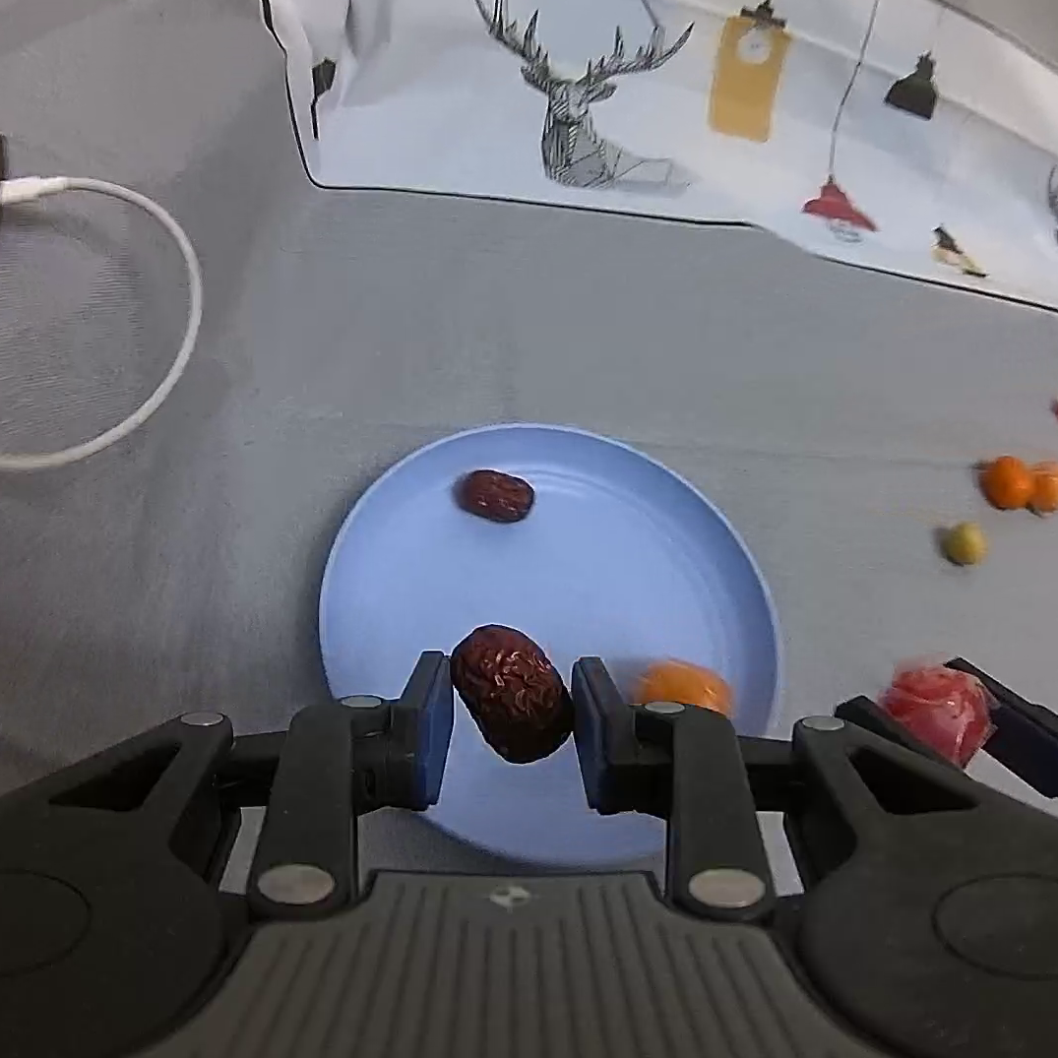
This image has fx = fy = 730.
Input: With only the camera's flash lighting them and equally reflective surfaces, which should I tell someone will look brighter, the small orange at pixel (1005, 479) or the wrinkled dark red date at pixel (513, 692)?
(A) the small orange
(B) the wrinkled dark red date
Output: B
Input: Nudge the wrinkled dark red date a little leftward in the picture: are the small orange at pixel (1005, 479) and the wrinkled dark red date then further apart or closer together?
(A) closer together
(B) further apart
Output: B
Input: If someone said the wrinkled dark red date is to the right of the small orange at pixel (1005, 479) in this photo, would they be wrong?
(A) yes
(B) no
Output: A
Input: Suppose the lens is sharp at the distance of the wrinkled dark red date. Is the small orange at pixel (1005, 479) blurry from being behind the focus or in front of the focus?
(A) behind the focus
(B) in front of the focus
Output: A
